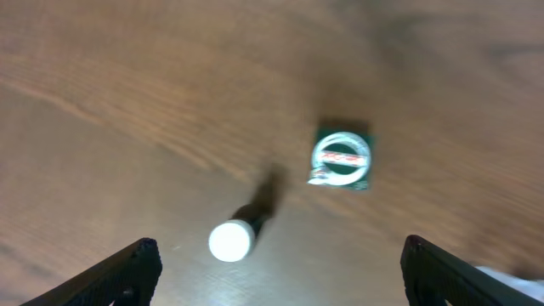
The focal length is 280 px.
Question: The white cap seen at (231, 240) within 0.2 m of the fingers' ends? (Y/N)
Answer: Y

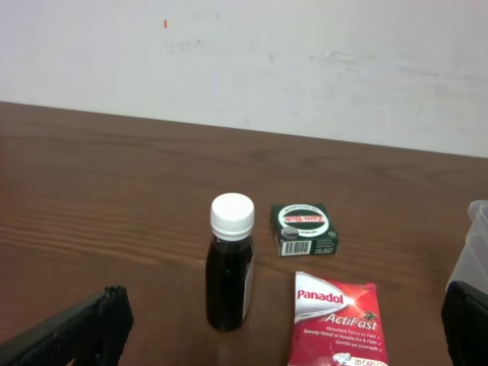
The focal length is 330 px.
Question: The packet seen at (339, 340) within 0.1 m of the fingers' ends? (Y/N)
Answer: N

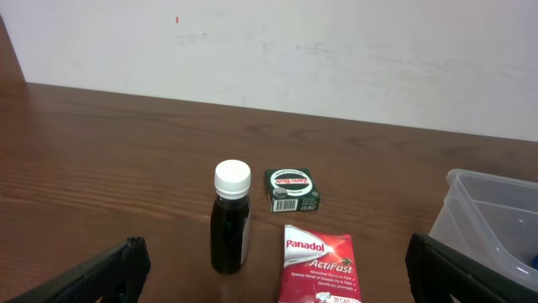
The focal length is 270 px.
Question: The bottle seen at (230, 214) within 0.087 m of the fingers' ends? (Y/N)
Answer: N

